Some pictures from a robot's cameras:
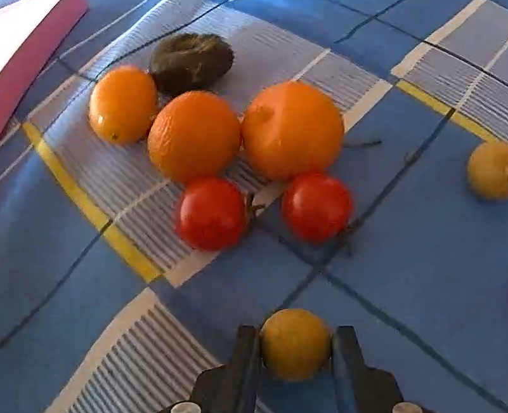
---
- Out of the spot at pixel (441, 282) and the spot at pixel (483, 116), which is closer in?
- the spot at pixel (441, 282)
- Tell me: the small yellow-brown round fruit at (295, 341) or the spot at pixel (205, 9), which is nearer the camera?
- the small yellow-brown round fruit at (295, 341)
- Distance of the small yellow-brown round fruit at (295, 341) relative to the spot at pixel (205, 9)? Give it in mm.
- ~232mm
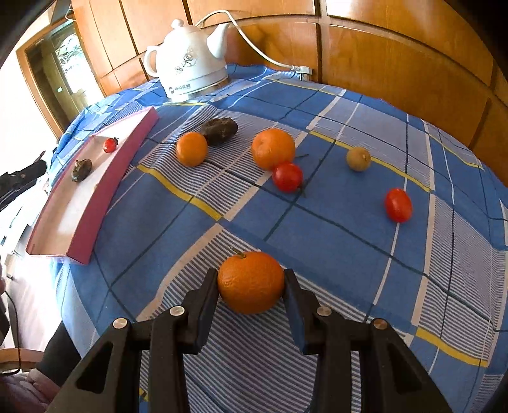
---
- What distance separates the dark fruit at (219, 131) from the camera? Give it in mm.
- ~198mm
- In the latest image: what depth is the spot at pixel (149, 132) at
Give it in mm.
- ~275mm
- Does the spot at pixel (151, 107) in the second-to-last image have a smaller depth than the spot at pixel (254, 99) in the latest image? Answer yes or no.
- yes
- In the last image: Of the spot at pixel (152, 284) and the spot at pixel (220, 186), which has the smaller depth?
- the spot at pixel (152, 284)
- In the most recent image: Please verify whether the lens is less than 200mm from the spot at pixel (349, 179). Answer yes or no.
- yes
